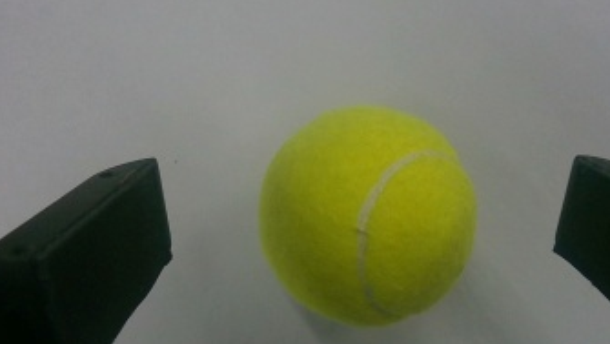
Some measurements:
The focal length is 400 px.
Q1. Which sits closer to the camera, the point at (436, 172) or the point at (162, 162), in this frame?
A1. point at (436, 172)

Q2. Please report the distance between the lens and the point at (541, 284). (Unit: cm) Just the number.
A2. 14.3

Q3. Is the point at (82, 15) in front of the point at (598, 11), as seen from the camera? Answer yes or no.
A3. No

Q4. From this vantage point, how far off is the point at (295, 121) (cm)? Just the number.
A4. 16.7

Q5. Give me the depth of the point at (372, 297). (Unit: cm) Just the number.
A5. 9.8

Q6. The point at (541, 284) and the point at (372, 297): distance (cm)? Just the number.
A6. 8.6

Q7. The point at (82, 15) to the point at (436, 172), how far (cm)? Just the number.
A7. 17.7

